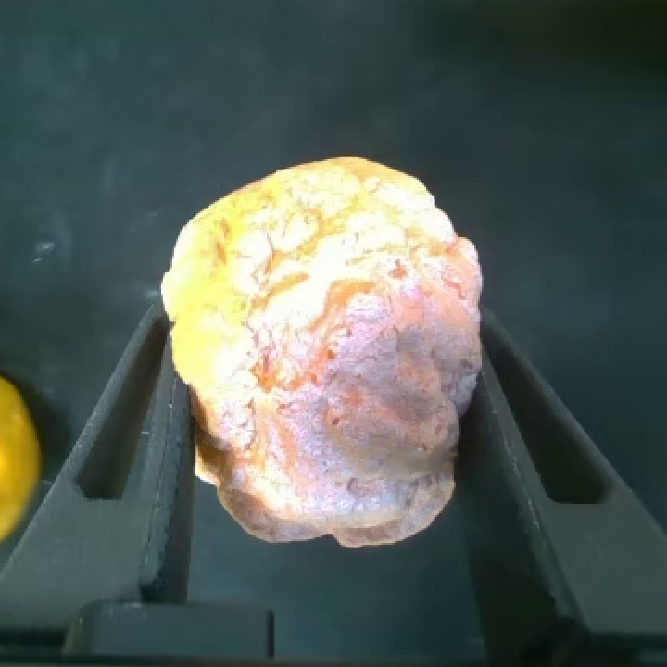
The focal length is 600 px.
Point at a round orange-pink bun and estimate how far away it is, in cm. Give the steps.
Position in the image: (323, 284)
Edge pixels: (185, 381), (479, 330)
Span in the image = sqrt((479 - 185)^2 + (381 - 330)^2) = 298 px
Actual span ≈ 4.6 cm
Distance = focal length * actual span / span in the image = 600 * 4.6 / 298 = 9.3 cm
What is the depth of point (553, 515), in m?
0.07
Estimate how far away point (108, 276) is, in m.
0.19
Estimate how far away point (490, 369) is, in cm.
9.5
